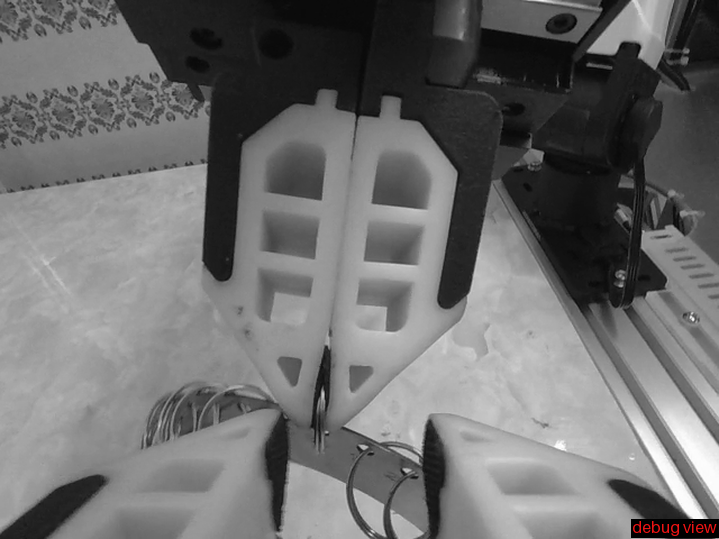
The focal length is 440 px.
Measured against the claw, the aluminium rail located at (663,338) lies right.
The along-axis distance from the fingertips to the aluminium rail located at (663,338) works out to eighteen centimetres.
